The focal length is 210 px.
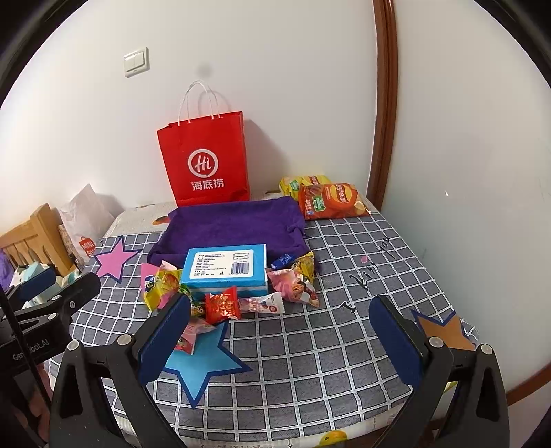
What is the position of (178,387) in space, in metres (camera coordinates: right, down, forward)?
(-0.152, 0.230, 0.231)

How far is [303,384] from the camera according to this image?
24.7cm

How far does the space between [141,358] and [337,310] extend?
33.9cm

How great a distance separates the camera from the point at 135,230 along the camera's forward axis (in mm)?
549

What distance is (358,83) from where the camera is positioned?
0.53 meters

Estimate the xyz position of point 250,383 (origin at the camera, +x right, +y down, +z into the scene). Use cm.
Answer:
(-4.2, 21.3, 24.9)

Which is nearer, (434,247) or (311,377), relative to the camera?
(311,377)

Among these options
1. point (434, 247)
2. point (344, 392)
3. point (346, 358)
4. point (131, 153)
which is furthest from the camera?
point (131, 153)

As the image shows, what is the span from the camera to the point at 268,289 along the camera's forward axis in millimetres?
358

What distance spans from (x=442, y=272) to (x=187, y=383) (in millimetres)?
656

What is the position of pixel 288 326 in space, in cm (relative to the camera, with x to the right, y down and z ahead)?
(1.5, 15.2, 32.6)

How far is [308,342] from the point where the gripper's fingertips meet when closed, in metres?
0.22

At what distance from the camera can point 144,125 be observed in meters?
0.51

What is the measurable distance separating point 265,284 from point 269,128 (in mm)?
484

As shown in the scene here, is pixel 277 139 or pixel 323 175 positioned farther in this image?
pixel 323 175

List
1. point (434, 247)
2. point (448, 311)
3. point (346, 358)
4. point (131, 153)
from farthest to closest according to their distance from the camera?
point (131, 153)
point (434, 247)
point (448, 311)
point (346, 358)

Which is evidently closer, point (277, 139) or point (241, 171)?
point (241, 171)

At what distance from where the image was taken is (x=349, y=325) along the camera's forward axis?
0.32 m

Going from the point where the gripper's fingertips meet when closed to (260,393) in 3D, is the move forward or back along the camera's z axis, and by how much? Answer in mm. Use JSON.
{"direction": "forward", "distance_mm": 107}

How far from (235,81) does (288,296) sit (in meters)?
0.59

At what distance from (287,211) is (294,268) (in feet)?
0.71

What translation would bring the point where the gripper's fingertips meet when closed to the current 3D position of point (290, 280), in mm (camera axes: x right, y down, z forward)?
(16, 40, 218)

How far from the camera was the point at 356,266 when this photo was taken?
42.2cm

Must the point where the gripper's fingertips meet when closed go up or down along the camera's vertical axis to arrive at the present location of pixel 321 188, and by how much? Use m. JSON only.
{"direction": "up", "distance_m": 0.162}

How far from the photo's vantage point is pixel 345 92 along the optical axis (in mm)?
550

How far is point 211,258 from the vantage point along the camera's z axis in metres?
0.37

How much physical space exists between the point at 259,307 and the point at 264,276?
0.172 ft
